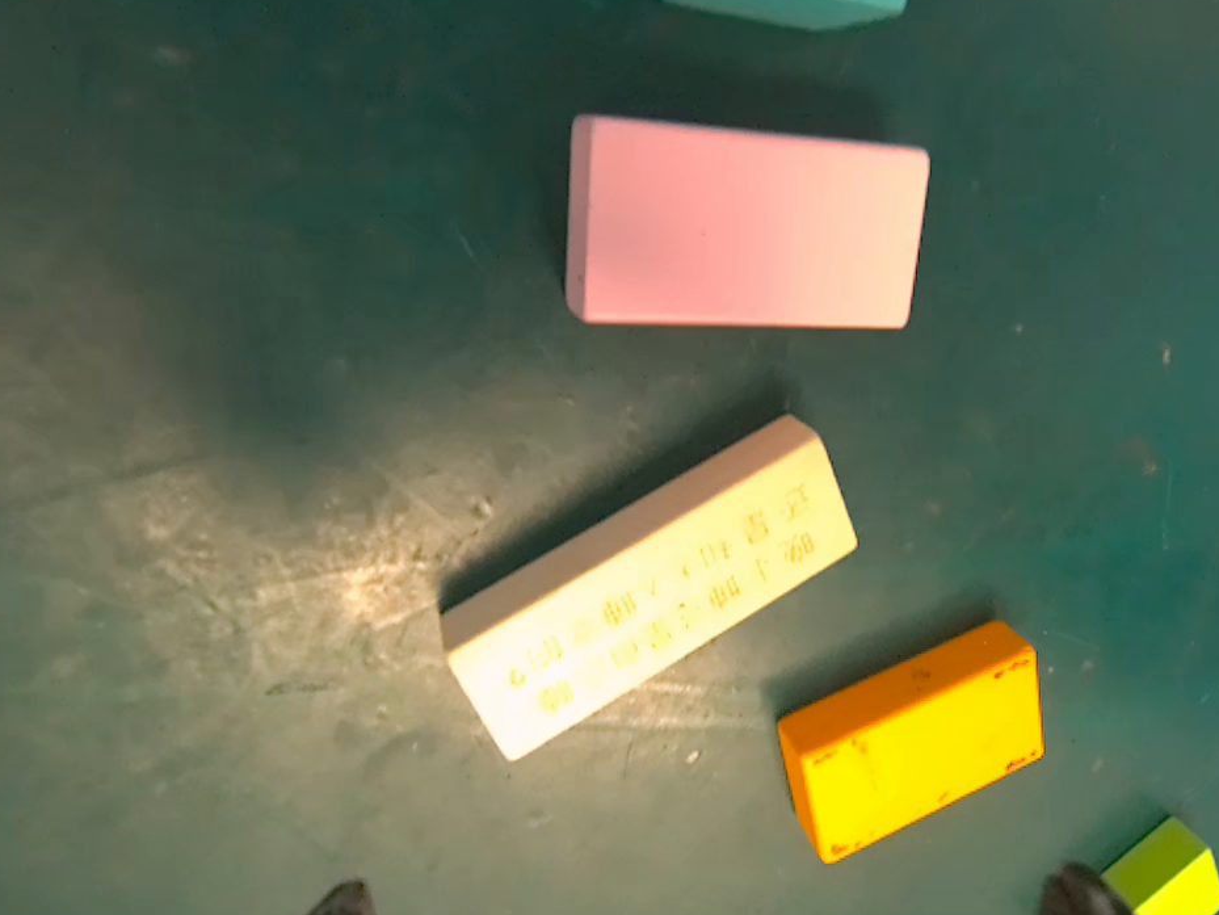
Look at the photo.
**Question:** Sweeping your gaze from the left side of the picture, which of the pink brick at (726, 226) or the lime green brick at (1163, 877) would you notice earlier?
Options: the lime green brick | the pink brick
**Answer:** the pink brick

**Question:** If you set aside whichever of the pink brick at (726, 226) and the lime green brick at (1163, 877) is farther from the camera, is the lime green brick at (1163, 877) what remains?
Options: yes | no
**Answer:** no

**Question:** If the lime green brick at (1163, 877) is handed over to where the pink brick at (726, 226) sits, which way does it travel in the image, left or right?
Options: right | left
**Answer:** left

